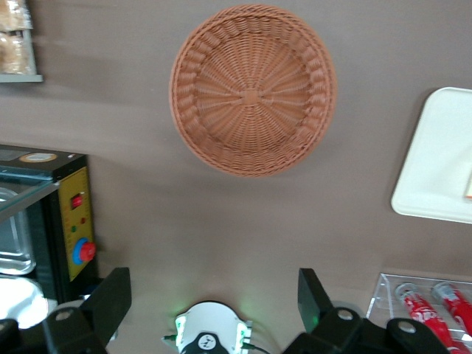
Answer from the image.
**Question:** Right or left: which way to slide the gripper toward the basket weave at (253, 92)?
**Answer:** right

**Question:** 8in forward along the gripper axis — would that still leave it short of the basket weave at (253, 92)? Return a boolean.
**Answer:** true

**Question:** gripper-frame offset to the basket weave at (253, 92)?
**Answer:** right by 1.7in / up by 6.1in / forward by 16.2in

